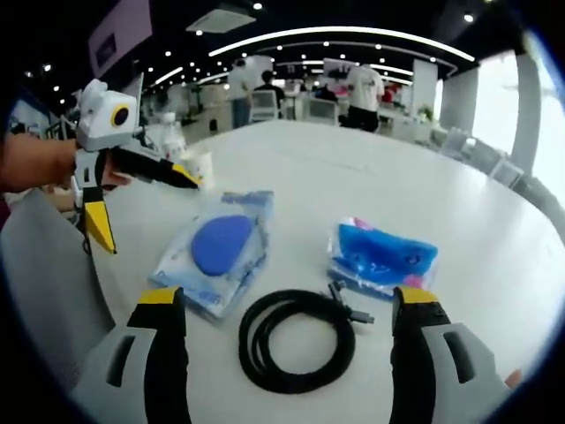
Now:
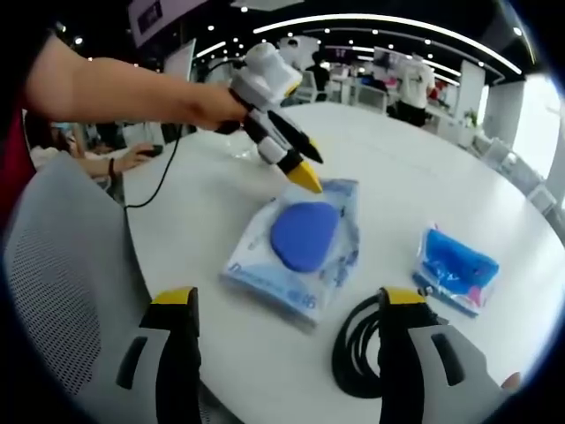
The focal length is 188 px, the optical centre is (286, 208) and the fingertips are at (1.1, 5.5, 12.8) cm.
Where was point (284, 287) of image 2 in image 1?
[197, 289]
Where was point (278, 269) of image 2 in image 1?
[194, 274]
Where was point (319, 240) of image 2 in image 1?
[230, 248]
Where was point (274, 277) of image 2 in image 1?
[190, 281]
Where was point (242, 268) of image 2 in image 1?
[165, 274]
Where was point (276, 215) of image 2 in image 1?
[197, 229]
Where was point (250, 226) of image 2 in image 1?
[174, 240]
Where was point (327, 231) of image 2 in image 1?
[240, 240]
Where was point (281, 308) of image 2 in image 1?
[196, 307]
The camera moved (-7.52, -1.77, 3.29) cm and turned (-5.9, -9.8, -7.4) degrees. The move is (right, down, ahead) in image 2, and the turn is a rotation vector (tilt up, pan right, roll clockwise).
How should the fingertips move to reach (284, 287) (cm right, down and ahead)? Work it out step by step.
Match in image 1: (197, 289)
Lens distortion: too large to triangulate
Depth ~ 16.7 cm
Right of the camera ~ -0.1 cm
Down from the camera ~ 7.5 cm
Offset = (right, down, depth) - fingertips = (-0.1, 7.5, 16.7) - (1.1, 5.5, 12.8) = (-1.2, 2.0, 3.9) cm
If I closed now, would that point be between the fingertips? no
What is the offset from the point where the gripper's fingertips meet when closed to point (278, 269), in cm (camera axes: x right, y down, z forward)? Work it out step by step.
Match in image 1: (194, 274)
Lens distortion: too large to triangulate
Depth ~ 18.8 cm
Right of the camera ~ -0.8 cm
Down from the camera ~ 6.4 cm
Offset = (right, down, depth) - fingertips = (-0.8, 6.4, 18.8) - (1.1, 5.5, 12.8) = (-1.9, 0.9, 6.0) cm
If I closed now, would that point be between the fingertips? no
